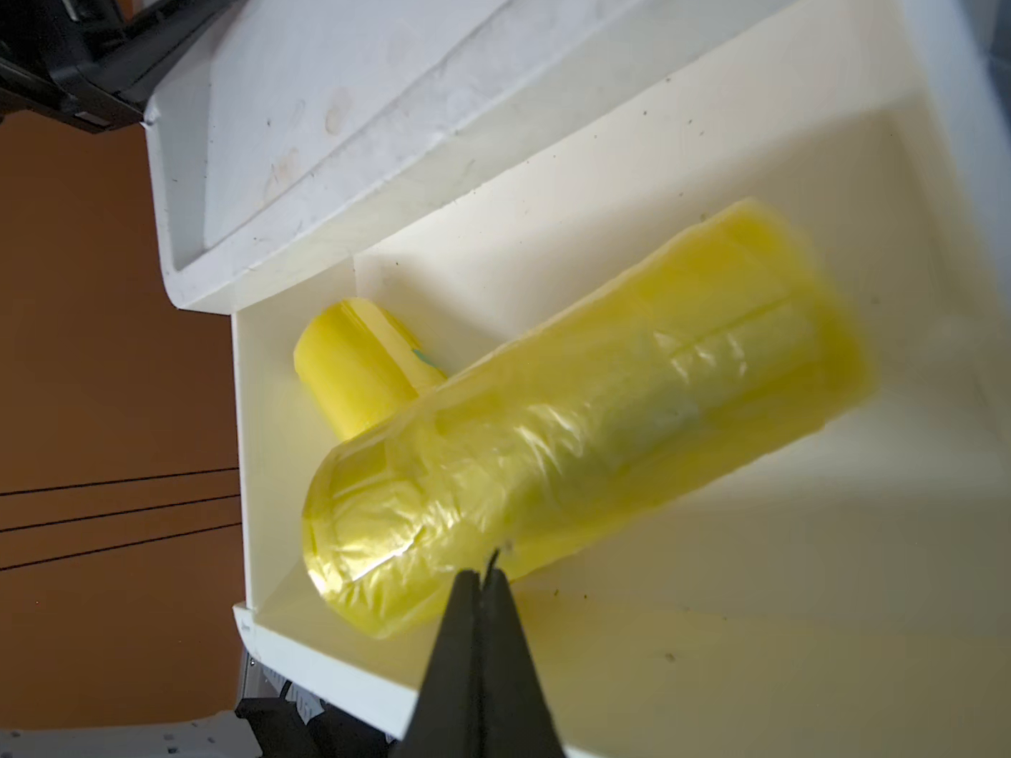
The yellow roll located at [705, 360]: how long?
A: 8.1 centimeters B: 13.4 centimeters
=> B
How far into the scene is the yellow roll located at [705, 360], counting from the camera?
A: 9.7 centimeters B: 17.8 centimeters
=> A
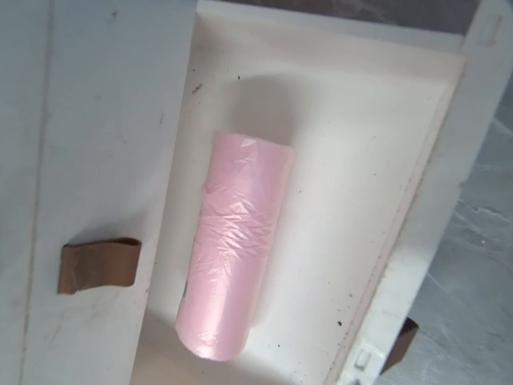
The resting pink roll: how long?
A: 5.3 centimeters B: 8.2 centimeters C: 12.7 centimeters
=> C
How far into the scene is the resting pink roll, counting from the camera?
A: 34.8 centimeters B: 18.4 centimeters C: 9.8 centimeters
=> B
